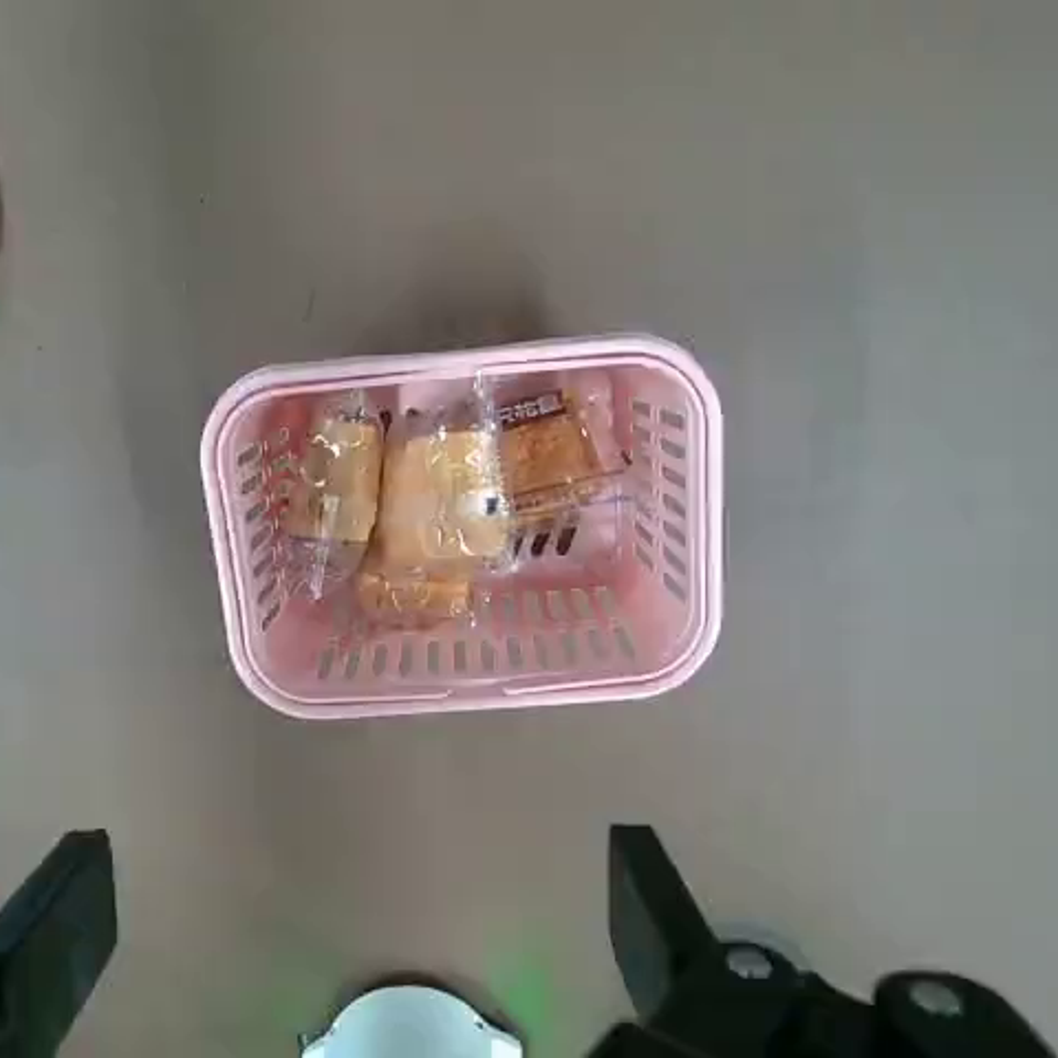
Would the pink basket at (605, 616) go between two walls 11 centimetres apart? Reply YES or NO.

NO.

